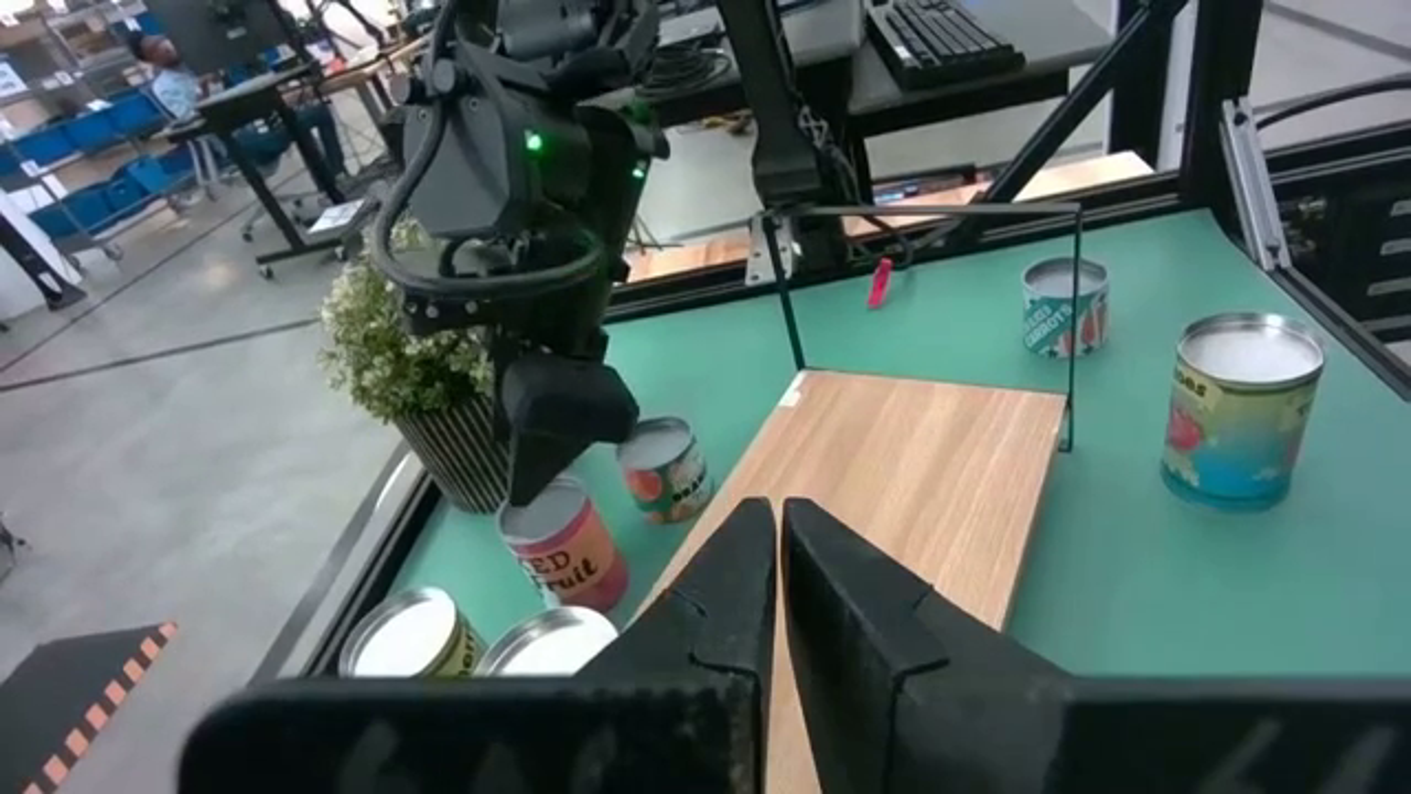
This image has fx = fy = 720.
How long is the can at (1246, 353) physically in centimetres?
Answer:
About 11.3 cm
